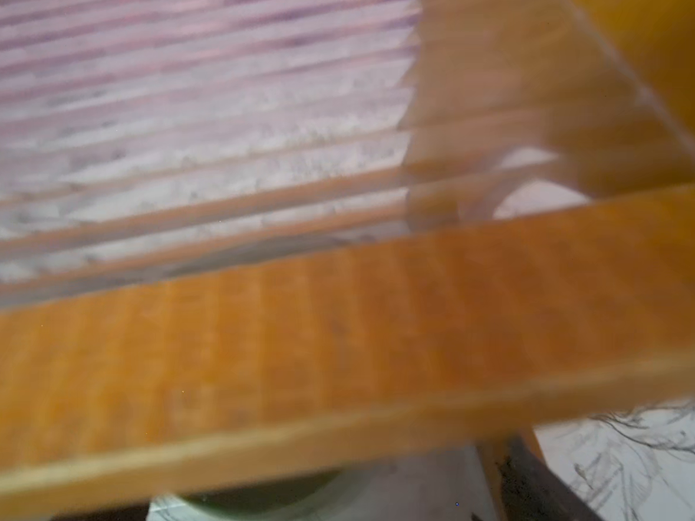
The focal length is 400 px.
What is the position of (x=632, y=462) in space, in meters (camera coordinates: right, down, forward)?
(0.117, 0.077, 0.174)

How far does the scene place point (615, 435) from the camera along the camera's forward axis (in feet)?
0.588

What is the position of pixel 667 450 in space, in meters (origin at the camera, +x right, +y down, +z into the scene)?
(0.132, 0.073, 0.176)

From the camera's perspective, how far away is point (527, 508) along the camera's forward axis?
0.088 m

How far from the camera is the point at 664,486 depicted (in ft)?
0.557

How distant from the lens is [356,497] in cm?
17.1

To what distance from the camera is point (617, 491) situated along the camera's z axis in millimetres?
169

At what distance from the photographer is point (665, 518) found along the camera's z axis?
165 mm

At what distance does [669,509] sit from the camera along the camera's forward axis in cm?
16.6

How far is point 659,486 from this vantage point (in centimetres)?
17.0

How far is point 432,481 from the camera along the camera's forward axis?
17.3cm
